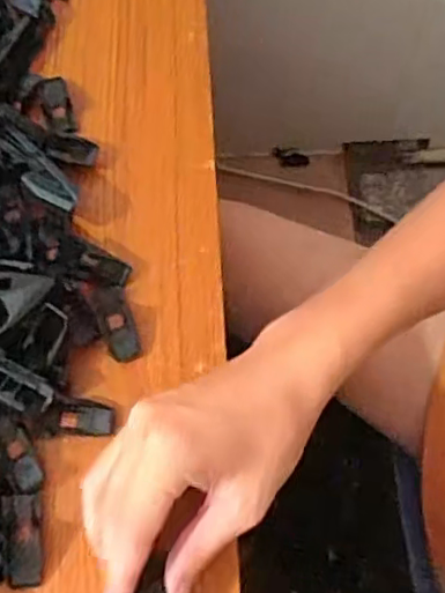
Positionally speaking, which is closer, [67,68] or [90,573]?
[90,573]

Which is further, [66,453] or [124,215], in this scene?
[124,215]

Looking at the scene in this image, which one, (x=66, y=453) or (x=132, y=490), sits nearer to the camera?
(x=132, y=490)

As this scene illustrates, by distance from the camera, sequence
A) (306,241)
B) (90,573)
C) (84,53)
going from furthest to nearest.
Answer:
1. (306,241)
2. (84,53)
3. (90,573)

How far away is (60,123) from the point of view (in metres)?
0.432

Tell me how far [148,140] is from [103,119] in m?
0.031

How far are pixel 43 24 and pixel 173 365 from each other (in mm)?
256

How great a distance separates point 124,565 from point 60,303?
14.1 cm

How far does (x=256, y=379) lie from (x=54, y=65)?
0.265 m

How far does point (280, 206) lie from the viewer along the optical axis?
1145mm

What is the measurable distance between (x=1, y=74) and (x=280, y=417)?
28.7 centimetres

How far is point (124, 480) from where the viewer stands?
30.1 centimetres

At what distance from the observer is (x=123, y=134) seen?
43.3 cm

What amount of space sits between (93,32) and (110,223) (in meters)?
0.145

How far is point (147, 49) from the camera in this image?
0.463m

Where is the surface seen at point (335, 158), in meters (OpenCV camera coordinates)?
(0.182, -0.224, 1.164)

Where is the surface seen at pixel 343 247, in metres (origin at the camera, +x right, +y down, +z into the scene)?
(0.097, -0.040, 0.584)

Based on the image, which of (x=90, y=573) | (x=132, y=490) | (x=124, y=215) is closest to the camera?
(x=132, y=490)

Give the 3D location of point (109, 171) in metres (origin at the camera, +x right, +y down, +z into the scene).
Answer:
(-0.069, -0.076, 0.423)

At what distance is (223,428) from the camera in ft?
0.975

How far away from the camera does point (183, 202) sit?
0.418m

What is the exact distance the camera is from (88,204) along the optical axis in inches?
16.34

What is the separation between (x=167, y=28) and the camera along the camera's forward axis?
0.466 m
